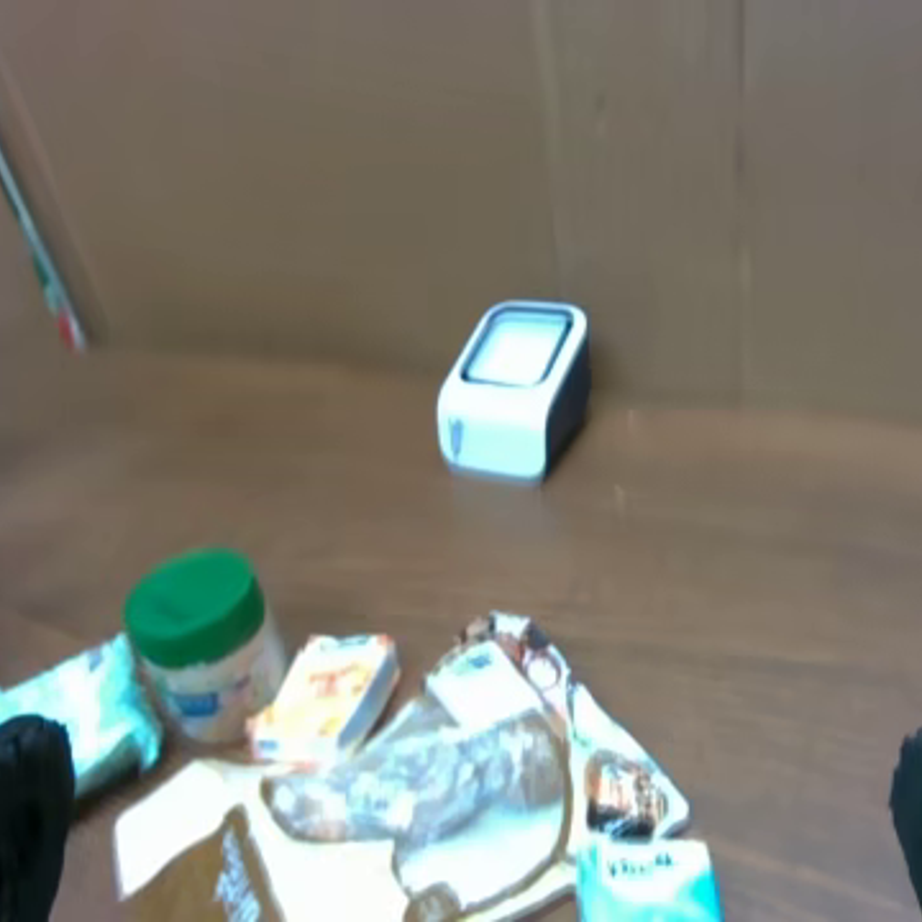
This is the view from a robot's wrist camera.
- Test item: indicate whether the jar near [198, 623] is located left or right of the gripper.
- Left
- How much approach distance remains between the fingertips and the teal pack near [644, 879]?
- 15.0 centimeters
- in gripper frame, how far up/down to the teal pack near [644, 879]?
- Down: 20.8 centimeters
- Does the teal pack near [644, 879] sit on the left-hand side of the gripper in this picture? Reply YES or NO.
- NO
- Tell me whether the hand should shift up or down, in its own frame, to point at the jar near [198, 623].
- Down
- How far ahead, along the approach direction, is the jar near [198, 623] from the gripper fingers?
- 25.6 centimeters
